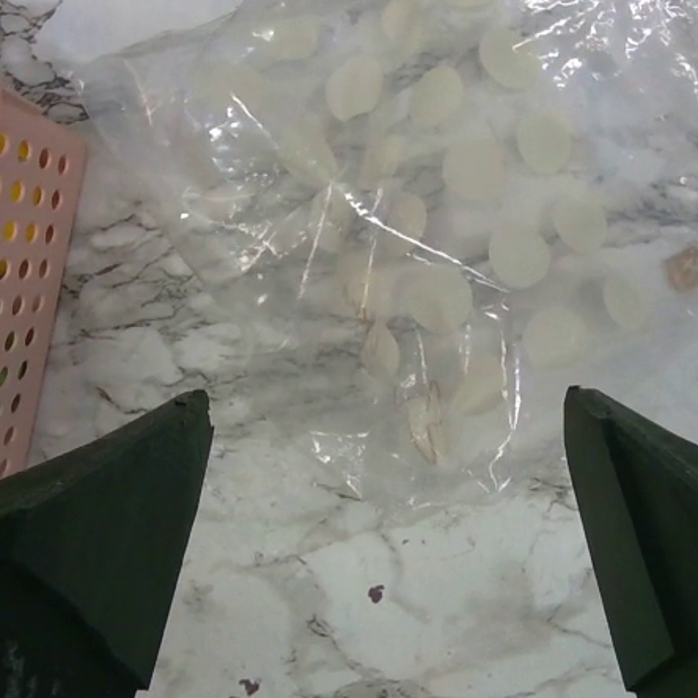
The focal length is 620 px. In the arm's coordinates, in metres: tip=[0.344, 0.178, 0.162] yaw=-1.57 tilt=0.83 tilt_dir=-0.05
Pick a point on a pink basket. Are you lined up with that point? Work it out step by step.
Pink basket: at (22, 194)
Where the gripper would land, going straight down: (388, 353)
Offset right in the picture ~ -0.137 m
Offset up in the picture ~ 0.068 m
Picture right, in the arm's axes = (cos(yaw), sin(yaw)) = (cos(-1.57), sin(-1.57)) = (0.001, -1.000)
Picture up, in the arm's axes = (-sin(yaw), cos(yaw)) = (1.000, 0.001)
Move = offset right * picture right + offset up * picture up = -0.137 * (0.001, -1.000) + 0.068 * (1.000, 0.001) = (0.068, 0.137) m
Goal = tip + move = (0.344, 0.178) + (0.068, 0.137) = (0.412, 0.315) m
Length of the move = sqrt(0.068**2 + 0.137**2) = 0.153 m
Lined up (within 0.02 m)? 0.153 >= 0.02, so no
